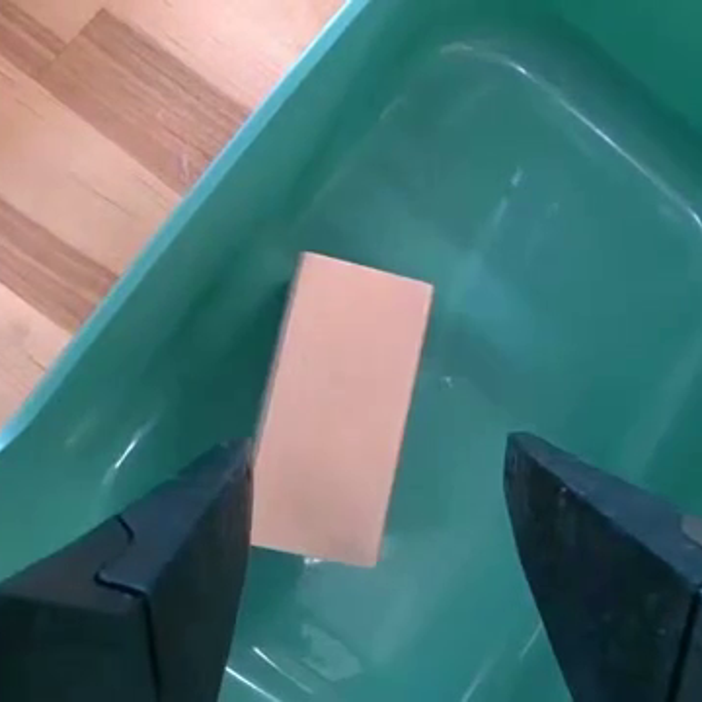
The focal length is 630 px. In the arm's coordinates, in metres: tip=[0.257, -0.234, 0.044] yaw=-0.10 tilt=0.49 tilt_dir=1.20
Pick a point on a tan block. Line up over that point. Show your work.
Tan block: at (340, 408)
Spot straight below the gripper: (360, 454)
Offset right in the image ≈ -0.004 m
Offset up in the image ≈ 0.009 m
Image right, in the arm's axes = (cos(yaw), sin(yaw)) = (cos(-0.10), sin(-0.10)) = (0.995, -0.100)
Image up, in the arm's axes = (-sin(yaw), cos(yaw)) = (0.100, 0.995)
Move = offset right × image right + offset up × image up = -0.004 × (0.995, -0.100) + 0.009 × (0.100, 0.995) = (-0.003, 0.009) m
New position = tip + move = (0.257, -0.234) + (-0.003, 0.009) = (0.254, -0.225) m
Distance to move = √((-0.003)² + 0.009²) = 0.009 m
Lined up before the move (within 0.02 m)? 0.009 < 0.02, so yes
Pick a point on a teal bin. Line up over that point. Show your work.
Teal bin: at (626, 254)
Spot straight below the gripper: (360, 454)
Offset right in the image ≈ 0.081 m
Offset up in the image ≈ 0.052 m
Image right, in the arm's axes = (cos(yaw), sin(yaw)) = (cos(-0.10), sin(-0.10)) = (0.995, -0.100)
Image up, in the arm's axes = (-sin(yaw), cos(yaw)) = (0.100, 0.995)
Move = offset right × image right + offset up × image up = 0.081 × (0.995, -0.100) + 0.052 × (0.100, 0.995) = (0.086, 0.044) m
New position = tip + move = (0.257, -0.234) + (0.086, 0.044) = (0.343, -0.190) m
Distance to move = √(0.086² + 0.044²) = 0.097 m
Lined up before the move (within 0.02 m)? 0.097 ≥ 0.02, so no
